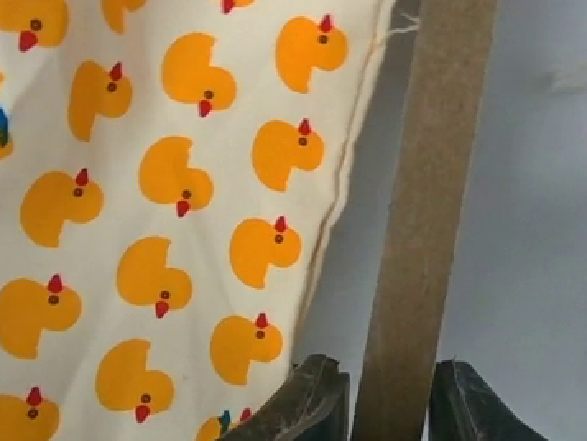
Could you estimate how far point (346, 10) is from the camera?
0.238 metres

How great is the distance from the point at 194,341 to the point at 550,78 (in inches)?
6.21

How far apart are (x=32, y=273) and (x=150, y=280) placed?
1.38 inches

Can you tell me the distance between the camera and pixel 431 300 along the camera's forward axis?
110 millimetres

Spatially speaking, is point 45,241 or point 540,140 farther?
point 540,140

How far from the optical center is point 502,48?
0.261 meters

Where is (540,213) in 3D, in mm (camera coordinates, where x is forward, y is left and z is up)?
(258, -92, 3)

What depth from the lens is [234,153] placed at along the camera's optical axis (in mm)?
243

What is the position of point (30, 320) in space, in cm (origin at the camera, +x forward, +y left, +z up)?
(23.0, 8.0, -3.1)

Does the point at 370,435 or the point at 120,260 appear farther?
the point at 120,260

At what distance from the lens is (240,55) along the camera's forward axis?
9.45 inches

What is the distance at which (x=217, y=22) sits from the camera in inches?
9.41

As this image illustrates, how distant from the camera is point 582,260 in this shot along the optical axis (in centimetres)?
25.5

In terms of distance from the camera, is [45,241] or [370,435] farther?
[45,241]

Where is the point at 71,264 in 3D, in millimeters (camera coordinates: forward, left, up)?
(235, 68, -14)

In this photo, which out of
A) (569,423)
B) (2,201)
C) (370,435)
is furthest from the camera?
(569,423)

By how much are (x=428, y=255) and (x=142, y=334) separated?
15.3cm

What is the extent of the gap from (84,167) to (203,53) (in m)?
0.052

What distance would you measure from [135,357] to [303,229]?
70 millimetres

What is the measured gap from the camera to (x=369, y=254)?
10.72 inches

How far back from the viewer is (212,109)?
0.242 metres

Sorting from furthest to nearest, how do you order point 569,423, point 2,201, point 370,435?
point 569,423, point 2,201, point 370,435

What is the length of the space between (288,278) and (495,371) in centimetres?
8.8
